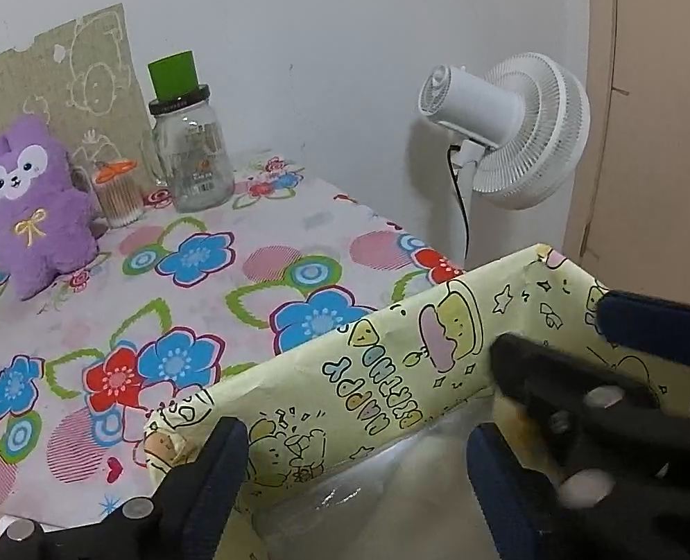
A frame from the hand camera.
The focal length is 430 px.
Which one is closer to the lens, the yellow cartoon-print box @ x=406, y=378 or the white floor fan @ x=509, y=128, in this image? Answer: yellow cartoon-print box
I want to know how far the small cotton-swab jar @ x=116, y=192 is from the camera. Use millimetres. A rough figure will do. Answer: 469
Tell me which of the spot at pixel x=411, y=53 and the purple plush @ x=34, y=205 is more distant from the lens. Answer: spot at pixel x=411, y=53
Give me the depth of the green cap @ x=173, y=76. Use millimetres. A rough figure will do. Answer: 400
